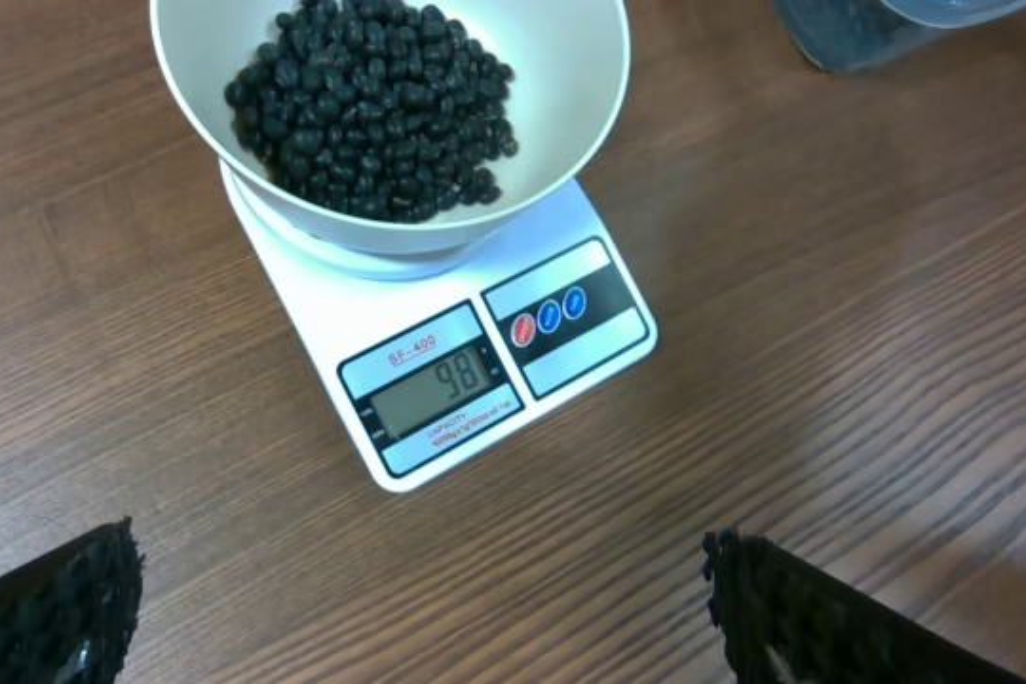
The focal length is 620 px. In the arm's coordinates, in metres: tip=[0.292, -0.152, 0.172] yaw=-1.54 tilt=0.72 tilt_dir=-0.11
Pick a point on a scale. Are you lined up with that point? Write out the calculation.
Scale: pixel (462, 335)
Spot straight below the gripper: (387, 524)
Gap right in the picture ≈ 0.031 m
Gap up in the picture ≈ 0.082 m
Picture right, in the arm's axes = (cos(yaw), sin(yaw)) = (cos(-1.54), sin(-1.54)) = (0.031, -1.000)
Picture up, in the arm's axes = (-sin(yaw), cos(yaw)) = (1.000, 0.031)
Move = gap right × picture right + gap up × picture up = 0.031 × (0.031, -1.000) + 0.082 × (1.000, 0.031) = (0.083, -0.028) m
New position = tip + move = (0.292, -0.152) + (0.083, -0.028) = (0.375, -0.180) m
Distance to move = √(0.083² + (-0.028)²) = 0.088 m
Lined up (within 0.02 m)? 0.088 ≥ 0.02, so no
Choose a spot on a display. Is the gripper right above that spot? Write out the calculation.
Display: pixel (453, 379)
Spot straight below the gripper: (387, 524)
Gap right in the picture ≈ 0.027 m
Gap up in the picture ≈ 0.062 m
Picture right, in the arm's axes = (cos(yaw), sin(yaw)) = (cos(-1.54), sin(-1.54)) = (0.031, -1.000)
Picture up, in the arm's axes = (-sin(yaw), cos(yaw)) = (1.000, 0.031)
Move = gap right × picture right + gap up × picture up = 0.027 × (0.031, -1.000) + 0.062 × (1.000, 0.031) = (0.063, -0.025) m
New position = tip + move = (0.292, -0.152) + (0.063, -0.025) = (0.355, -0.177) m
Distance to move = √(0.063² + (-0.025)²) = 0.068 m
Lined up (within 0.02 m)? 0.068 ≥ 0.02, so no
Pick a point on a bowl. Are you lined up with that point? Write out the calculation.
Bowl: pixel (559, 38)
Spot straight below the gripper: (387, 524)
Gap right in the picture ≈ 0.064 m
Gap up in the picture ≈ 0.199 m
Picture right, in the arm's axes = (cos(yaw), sin(yaw)) = (cos(-1.54), sin(-1.54)) = (0.031, -1.000)
Picture up, in the arm's axes = (-sin(yaw), cos(yaw)) = (1.000, 0.031)
Move = gap right × picture right + gap up × picture up = 0.064 × (0.031, -1.000) + 0.199 × (1.000, 0.031) = (0.201, -0.058) m
New position = tip + move = (0.292, -0.152) + (0.201, -0.058) = (0.493, -0.210) m
Distance to move = √(0.201² + (-0.058)²) = 0.209 m
Lined up (within 0.02 m)? 0.209 ≥ 0.02, so no
